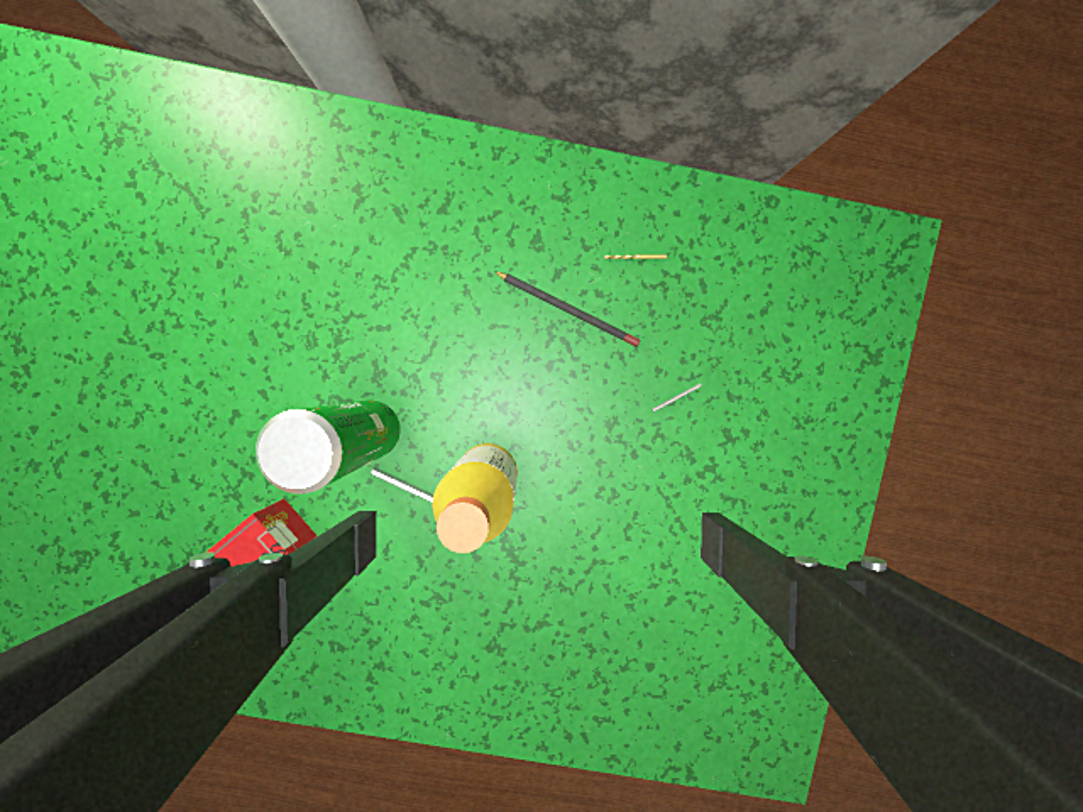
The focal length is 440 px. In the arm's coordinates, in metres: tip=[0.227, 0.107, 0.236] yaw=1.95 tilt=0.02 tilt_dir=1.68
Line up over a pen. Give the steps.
Pen: pixel (569, 308)
Going straight down, the gripper lands at: (533, 434)
Offset right in the image ~ 0.032 m
Offset up in the image ~ 0.114 m
Image right, in the arm's axes = (cos(yaw), sin(yaw)) = (cos(1.95), sin(1.95)) = (-0.370, 0.929)
Image up, in the arm's axes = (-sin(yaw), cos(yaw)) = (-0.929, -0.370)
Move = offset right * image right + offset up * image up = 0.032 * (-0.370, 0.929) + 0.114 * (-0.929, -0.370) = (-0.118, -0.012) m
Target = tip + move = (0.227, 0.107) + (-0.118, -0.012) = (0.109, 0.095) m
Length of the move = sqrt((-0.118)**2 + (-0.012)**2) = 0.119 m
Lined up before moving (within 0.02 m)? 0.119 >= 0.02, so no
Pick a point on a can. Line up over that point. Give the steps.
Can: pixel (324, 444)
Going straight down, the gripper lands at: (533, 434)
Offset right in the image ~ -0.129 m
Offset up in the image ~ 0.011 m, ignoring height (the point only appears below the landing spot because of the viewpoint)
Image right, in the arm's axes = (cos(yaw), sin(yaw)) = (cos(1.95), sin(1.95)) = (-0.370, 0.929)
Image up, in the arm's axes = (-sin(yaw), cos(yaw)) = (-0.929, -0.370)
Move = offset right * image right + offset up * image up = -0.129 * (-0.370, 0.929) + 0.011 * (-0.929, -0.370) = (0.038, -0.124) m
Target = tip + move = (0.227, 0.107) + (0.038, -0.124) = (0.265, -0.017) m
Length of the move = sqrt(0.038**2 + (-0.124)**2) = 0.130 m
Lined up before moving (within 0.02 m)? 0.130 >= 0.02, so no
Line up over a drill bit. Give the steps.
Drill bit: pixel (659, 256)
Going straight down, the gripper lands at: (533, 434)
Offset right in the image ~ 0.112 m
Offset up in the image ~ 0.162 m
Image right, in the arm's axes = (cos(yaw), sin(yaw)) = (cos(1.95), sin(1.95)) = (-0.370, 0.929)
Image up, in the arm's axes = (-sin(yaw), cos(yaw)) = (-0.929, -0.370)
Move = offset right * image right + offset up * image up = 0.112 * (-0.370, 0.929) + 0.162 * (-0.929, -0.370) = (-0.192, 0.044) m
Target = tip + move = (0.227, 0.107) + (-0.192, 0.044) = (0.035, 0.151) m
Length of the move = sqrt((-0.192)**2 + 0.044**2) = 0.197 m
Lined up before moving (within 0.02 m)? 0.197 >= 0.02, so no
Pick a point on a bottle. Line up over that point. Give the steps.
Bottle: pixel (474, 493)
Going straight down, the gripper lands at: (533, 434)
Offset right in the image ~ -0.037 m
Offset up in the image ~ -0.021 m
Image right, in the arm's axes = (cos(yaw), sin(yaw)) = (cos(1.95), sin(1.95)) = (-0.370, 0.929)
Image up, in the arm's axes = (-sin(yaw), cos(yaw)) = (-0.929, -0.370)
Move = offset right * image right + offset up * image up = -0.037 * (-0.370, 0.929) + (-0.021) * (-0.929, -0.370) = (0.033, -0.027) m
Target = tip + move = (0.227, 0.107) + (0.033, -0.027) = (0.260, 0.080) m
Length of the move = sqrt(0.033**2 + (-0.027)**2) = 0.043 m
Lined up before moving (within 0.02 m)? 0.043 >= 0.02, so no
